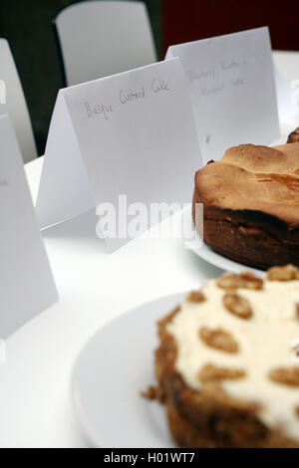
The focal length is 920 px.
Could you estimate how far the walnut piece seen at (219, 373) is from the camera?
69.0 cm
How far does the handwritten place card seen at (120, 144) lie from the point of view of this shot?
112.7 cm
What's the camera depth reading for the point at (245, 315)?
75.7 cm
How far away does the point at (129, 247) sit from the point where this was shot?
109.9 cm
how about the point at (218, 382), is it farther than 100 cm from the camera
nope
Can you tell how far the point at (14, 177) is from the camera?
89.9 cm
